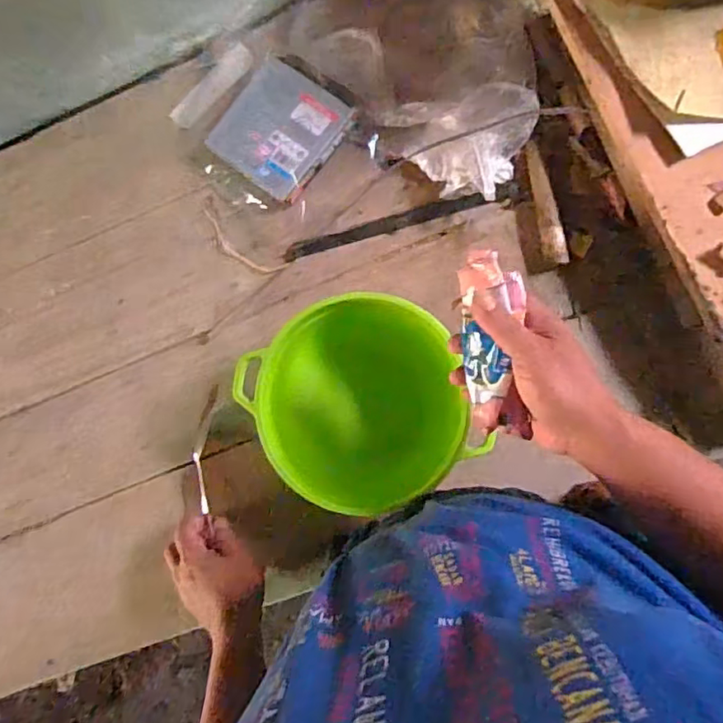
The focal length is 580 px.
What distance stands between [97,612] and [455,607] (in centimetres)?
52.6

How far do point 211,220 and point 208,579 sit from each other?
1.367 ft

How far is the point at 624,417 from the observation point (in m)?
0.391

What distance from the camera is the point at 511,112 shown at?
620 mm

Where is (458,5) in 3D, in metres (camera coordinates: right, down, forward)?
(0.112, -0.410, 0.656)

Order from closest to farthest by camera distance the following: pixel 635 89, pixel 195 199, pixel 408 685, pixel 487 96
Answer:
pixel 408 685 → pixel 635 89 → pixel 487 96 → pixel 195 199

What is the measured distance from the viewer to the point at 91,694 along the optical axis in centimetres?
69.2

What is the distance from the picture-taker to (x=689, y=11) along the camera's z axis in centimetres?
57.1

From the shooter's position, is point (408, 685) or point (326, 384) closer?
point (408, 685)

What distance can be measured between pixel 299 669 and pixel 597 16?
64.2 centimetres

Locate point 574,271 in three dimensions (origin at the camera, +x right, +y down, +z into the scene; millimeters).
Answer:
(235, -100, 641)

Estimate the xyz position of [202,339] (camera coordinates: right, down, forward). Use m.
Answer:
(-0.190, -0.027, 0.683)

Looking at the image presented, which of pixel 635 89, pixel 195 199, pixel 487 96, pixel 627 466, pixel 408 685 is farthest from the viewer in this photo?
pixel 195 199

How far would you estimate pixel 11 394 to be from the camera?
748 millimetres

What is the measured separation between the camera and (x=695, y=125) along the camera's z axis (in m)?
0.553

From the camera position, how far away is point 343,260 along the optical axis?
2.245 feet

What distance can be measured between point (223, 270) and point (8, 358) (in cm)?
31.6

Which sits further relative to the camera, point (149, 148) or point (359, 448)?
point (149, 148)

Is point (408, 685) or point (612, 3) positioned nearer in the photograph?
point (408, 685)

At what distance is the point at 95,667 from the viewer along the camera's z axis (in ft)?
2.287

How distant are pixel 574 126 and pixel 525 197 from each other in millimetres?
90

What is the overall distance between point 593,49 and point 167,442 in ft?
2.073

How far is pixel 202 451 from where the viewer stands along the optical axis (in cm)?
65.3
